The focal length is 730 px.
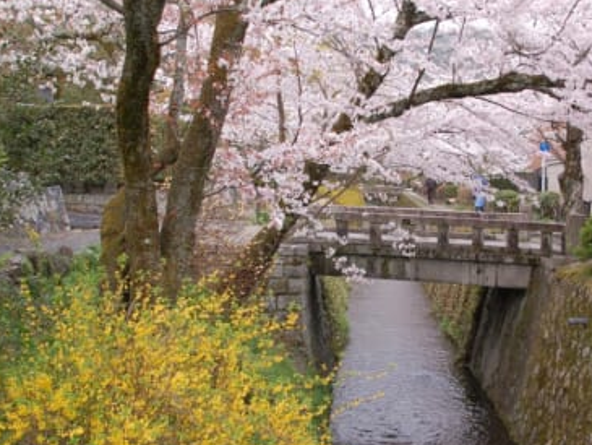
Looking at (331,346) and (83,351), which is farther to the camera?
(331,346)

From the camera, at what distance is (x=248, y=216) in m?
18.0

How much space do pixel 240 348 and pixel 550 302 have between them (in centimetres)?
885

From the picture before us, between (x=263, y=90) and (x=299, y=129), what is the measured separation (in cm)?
88

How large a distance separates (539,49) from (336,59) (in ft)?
11.0

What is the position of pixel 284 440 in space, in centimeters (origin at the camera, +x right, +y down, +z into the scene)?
(-8, 157, 527)

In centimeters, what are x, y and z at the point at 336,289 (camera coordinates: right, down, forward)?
(134, 220, 2384)

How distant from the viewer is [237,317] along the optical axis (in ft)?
22.1

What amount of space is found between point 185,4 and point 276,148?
121 inches

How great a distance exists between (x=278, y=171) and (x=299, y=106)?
1293 millimetres

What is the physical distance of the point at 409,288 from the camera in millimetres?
30774

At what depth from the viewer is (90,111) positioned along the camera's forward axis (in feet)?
79.0

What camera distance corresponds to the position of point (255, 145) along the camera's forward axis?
1361 cm

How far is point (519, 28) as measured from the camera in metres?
9.96

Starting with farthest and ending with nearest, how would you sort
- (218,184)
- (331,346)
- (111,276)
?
(331,346), (218,184), (111,276)

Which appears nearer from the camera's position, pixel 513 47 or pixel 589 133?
pixel 513 47

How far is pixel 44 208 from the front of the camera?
16488 mm

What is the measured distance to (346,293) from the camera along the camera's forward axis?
86.4 ft

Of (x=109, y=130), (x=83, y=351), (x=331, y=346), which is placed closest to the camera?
(x=83, y=351)

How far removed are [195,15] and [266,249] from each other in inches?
130

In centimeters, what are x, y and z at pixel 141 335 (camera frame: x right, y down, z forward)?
(-100, 74, 490)

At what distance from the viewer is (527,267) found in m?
15.2

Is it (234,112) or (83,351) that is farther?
(234,112)
